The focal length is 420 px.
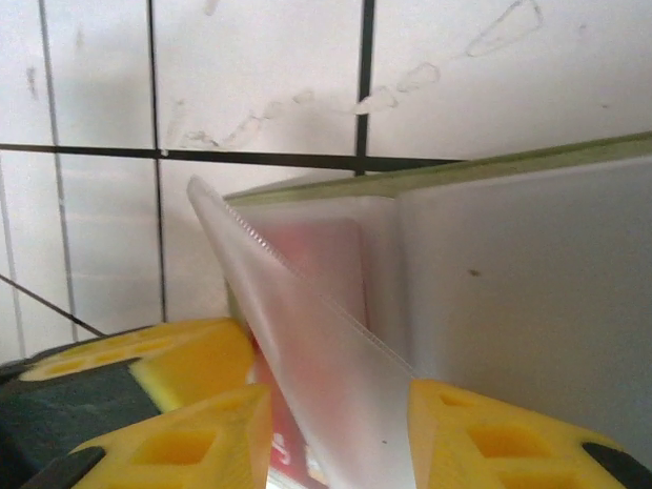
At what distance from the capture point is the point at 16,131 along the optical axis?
26.3 centimetres

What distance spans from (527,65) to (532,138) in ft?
0.049

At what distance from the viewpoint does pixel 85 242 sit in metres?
0.225

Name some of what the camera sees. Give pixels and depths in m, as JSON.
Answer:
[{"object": "translucent plastic sleeve leaf", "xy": [308, 342], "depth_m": 0.124}]

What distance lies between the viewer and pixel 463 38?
0.094m

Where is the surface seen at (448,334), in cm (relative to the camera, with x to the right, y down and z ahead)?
(3.0, 2.2, 10.0)

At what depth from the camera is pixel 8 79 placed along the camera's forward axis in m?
0.258

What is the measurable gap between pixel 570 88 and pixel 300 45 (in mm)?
73

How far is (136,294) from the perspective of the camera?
0.655ft

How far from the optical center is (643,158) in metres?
0.076

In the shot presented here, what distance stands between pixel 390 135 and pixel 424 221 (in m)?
0.025

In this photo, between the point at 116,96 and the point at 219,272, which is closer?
the point at 219,272

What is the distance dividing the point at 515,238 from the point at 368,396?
5.7 centimetres

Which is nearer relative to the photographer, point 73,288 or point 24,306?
point 73,288

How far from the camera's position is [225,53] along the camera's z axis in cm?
14.0

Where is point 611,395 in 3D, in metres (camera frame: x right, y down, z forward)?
(0.056, 0.030, 0.080)

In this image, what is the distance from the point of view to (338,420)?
0.391 ft

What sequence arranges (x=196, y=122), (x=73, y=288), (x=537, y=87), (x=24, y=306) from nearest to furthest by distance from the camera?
(x=537, y=87) < (x=196, y=122) < (x=73, y=288) < (x=24, y=306)
